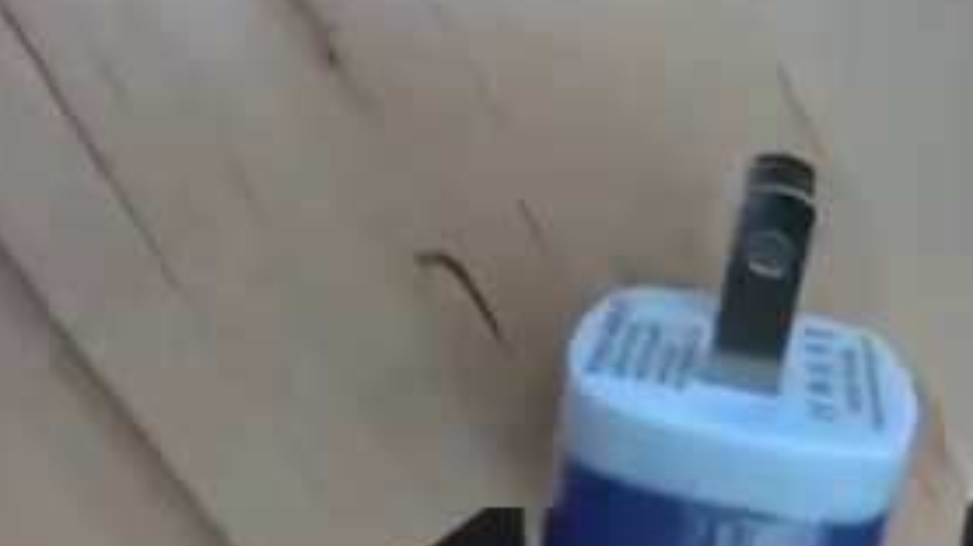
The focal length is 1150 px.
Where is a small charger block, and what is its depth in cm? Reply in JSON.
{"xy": [740, 400], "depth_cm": 9.1}
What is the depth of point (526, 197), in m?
0.113
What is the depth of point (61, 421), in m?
0.123
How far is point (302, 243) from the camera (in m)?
0.115
